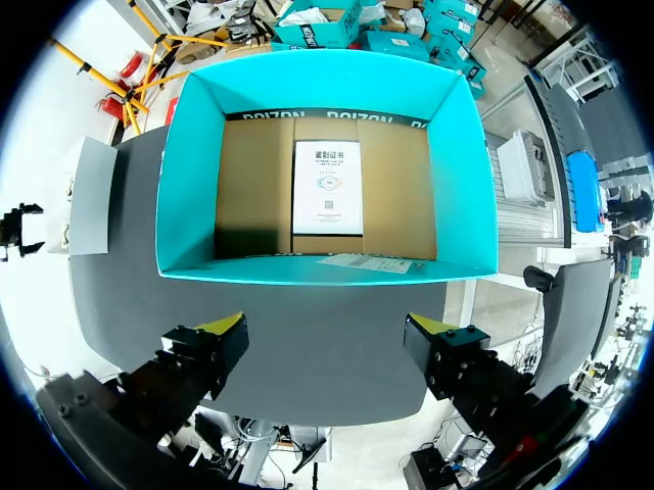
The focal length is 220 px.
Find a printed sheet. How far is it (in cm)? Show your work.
Position in the image: (329, 186)
Endpoints: (293, 188), (361, 188)
Size in pixels = 361 - 293 = 68 px
Real size ~ 11.2 cm
Depth = focal length * real size / size in pixels = 220 * 11.2 / 68 = 36.2 cm
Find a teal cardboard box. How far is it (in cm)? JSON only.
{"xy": [195, 184], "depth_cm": 26.8}
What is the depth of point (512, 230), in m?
0.755
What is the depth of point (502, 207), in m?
0.755
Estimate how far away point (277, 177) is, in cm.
34.5
